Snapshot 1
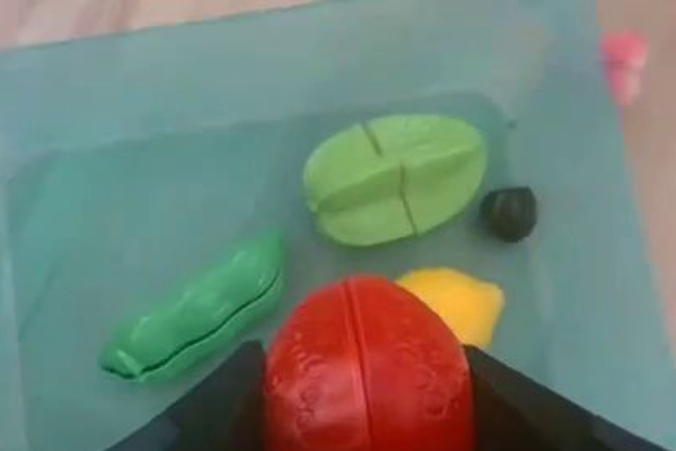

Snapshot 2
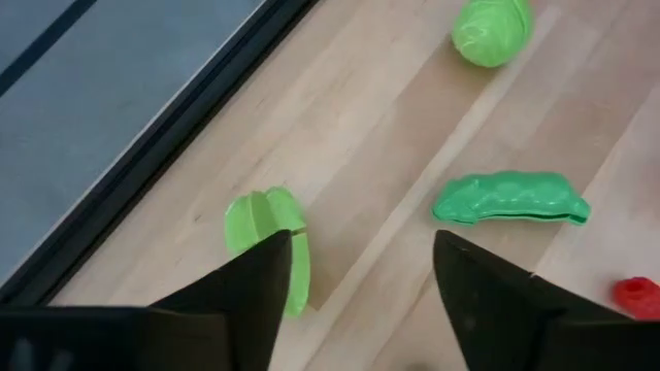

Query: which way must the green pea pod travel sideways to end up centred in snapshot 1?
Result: right
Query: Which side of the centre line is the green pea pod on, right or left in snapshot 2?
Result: right
